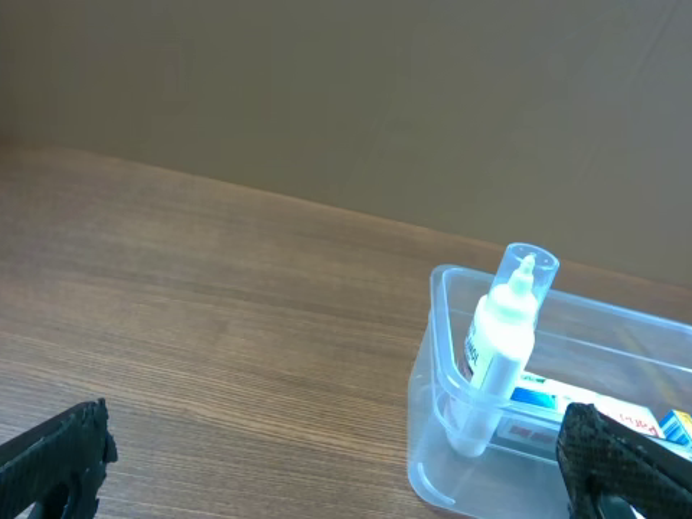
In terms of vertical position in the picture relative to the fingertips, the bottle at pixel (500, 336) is further up.
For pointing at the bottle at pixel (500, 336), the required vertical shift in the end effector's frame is down.
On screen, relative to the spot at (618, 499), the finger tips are higher.
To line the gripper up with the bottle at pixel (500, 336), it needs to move 9.1 centimetres right.
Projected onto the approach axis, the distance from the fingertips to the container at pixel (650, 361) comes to 19.8 centimetres.
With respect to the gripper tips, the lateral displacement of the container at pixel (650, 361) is 22.7 centimetres right.
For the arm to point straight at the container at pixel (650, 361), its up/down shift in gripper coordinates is 13.9 centimetres down.
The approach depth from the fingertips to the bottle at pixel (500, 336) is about 14.1 centimetres.
